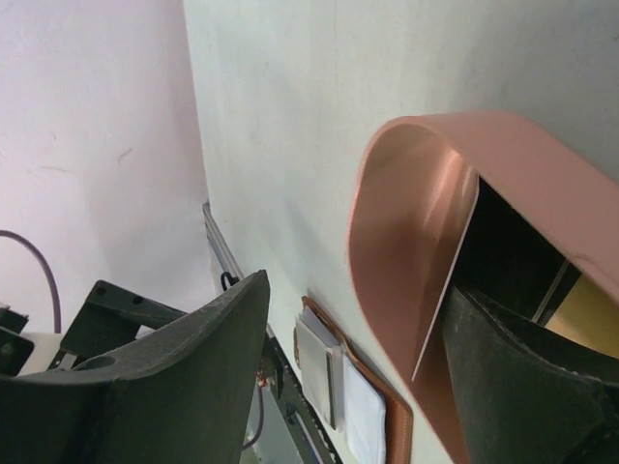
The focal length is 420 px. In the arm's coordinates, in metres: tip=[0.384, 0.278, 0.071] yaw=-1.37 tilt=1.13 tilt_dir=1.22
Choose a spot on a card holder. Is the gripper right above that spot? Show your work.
Card holder: at (397, 410)
Where the gripper would land: (473, 246)
Offset right in the image ≈ -0.045 m
Offset up in the image ≈ -0.134 m
Image right, in the arm's axes = (cos(yaw), sin(yaw)) = (cos(-1.37), sin(-1.37)) = (0.199, -0.980)
Image up, in the arm's axes = (-sin(yaw), cos(yaw)) = (0.980, 0.199)
Move = offset right × image right + offset up × image up = -0.045 × (0.199, -0.980) + (-0.134) × (0.980, 0.199) = (-0.140, 0.017) m
New position = tip + move = (0.384, 0.278) + (-0.140, 0.017) = (0.244, 0.295) m
Distance to move = √((-0.140)² + 0.017²) = 0.141 m
Lined up (within 0.02 m)? 0.141 ≥ 0.02, so no
